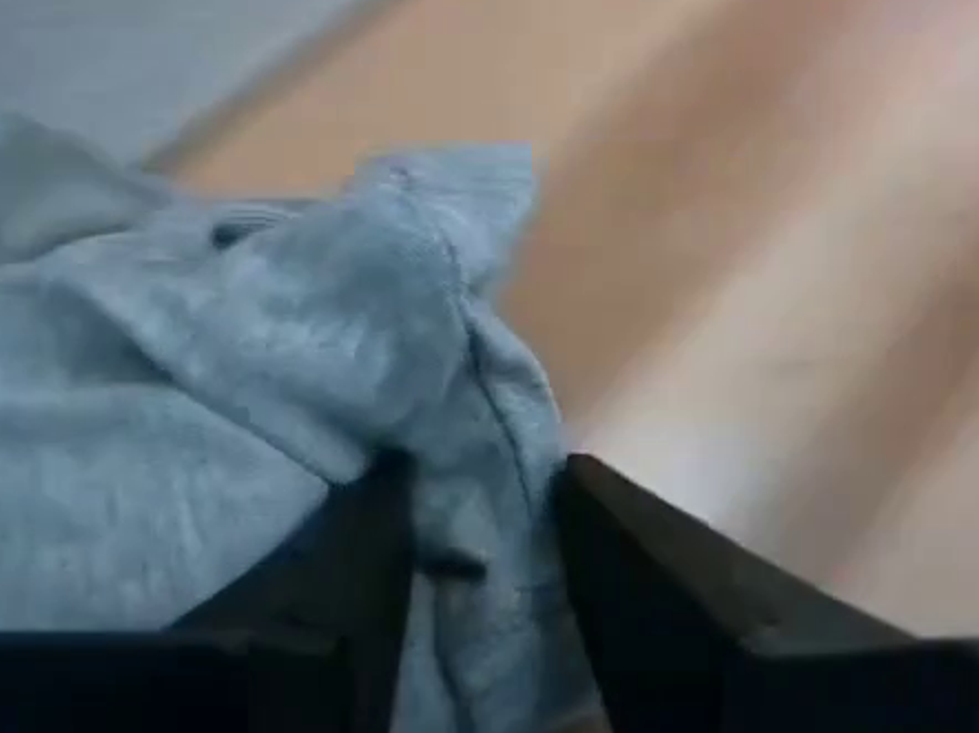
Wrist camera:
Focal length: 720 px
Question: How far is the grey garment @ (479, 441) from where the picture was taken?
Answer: ~4.0 in

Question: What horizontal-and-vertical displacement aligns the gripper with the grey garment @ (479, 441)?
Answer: left by 0.1 in; up by 0.4 in

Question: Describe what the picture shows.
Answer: A dark two-fingered gripper is positioned around a crumpled, blue-grey piece of fabric with a visible seam, lying on a blurry tan and brown surface.

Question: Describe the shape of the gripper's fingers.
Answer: They are wedge-like, narrowing toward their tips.

